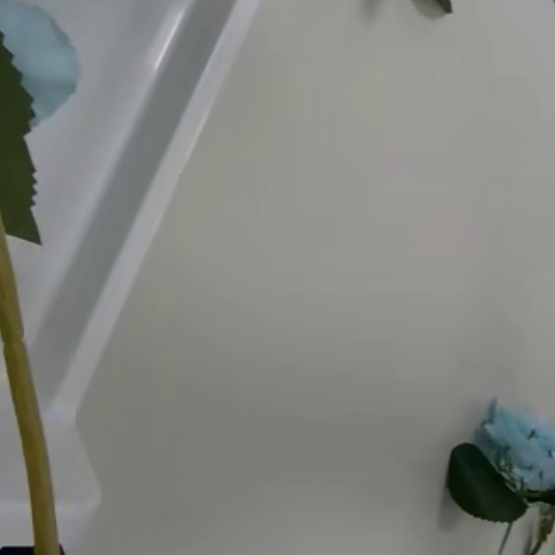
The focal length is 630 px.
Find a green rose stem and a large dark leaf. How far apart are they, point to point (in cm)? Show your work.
Green rose stem: pixel (504, 542), depth ≈ 79.4 cm
Large dark leaf: pixel (470, 478), depth ≈ 62.1 cm
Offset across the image ≈ 16.3 cm
Depth offset = 79.4 - 62.1 = 17.3 cm
Straight-line distance = √(offset across the image² + depth offset²) = √(16.3² + 17.3²) = 23.8 cm
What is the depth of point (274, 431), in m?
0.423
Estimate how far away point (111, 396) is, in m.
0.321
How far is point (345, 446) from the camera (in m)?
0.490
